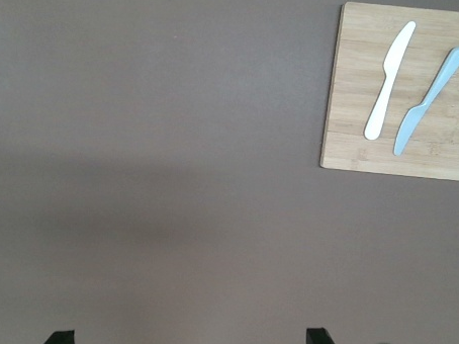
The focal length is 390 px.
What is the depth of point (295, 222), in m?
0.622
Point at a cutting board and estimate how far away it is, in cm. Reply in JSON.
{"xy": [449, 146], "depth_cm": 58.5}
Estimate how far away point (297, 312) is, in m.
0.651
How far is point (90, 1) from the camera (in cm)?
56.2
